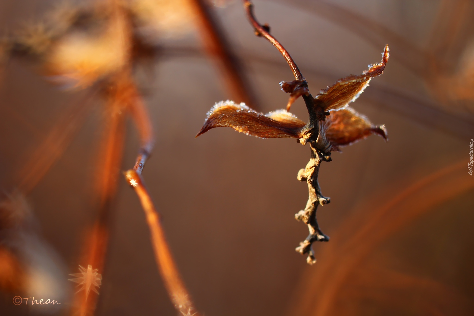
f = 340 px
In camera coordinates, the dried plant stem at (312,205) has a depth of 65 mm.
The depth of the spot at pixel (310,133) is 64 mm.
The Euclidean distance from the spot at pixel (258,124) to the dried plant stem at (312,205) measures 18 mm.
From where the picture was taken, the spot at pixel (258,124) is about 67 mm away.
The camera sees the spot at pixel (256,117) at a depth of 66 mm.
